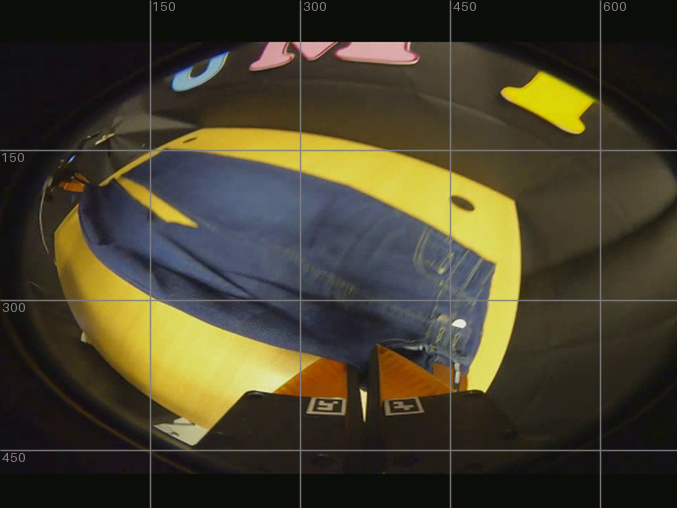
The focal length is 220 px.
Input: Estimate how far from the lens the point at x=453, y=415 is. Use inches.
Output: 1.7
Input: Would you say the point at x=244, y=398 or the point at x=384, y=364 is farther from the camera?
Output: point at x=384, y=364
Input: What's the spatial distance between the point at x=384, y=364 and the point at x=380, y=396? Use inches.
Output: 1.5
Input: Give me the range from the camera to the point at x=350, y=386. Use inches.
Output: 3.3
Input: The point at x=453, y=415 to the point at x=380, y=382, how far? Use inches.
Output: 1.8
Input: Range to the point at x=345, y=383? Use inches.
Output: 3.5
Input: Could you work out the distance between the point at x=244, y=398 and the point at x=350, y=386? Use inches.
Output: 2.1
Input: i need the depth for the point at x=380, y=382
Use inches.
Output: 3.4
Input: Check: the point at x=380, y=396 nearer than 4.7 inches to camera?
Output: yes
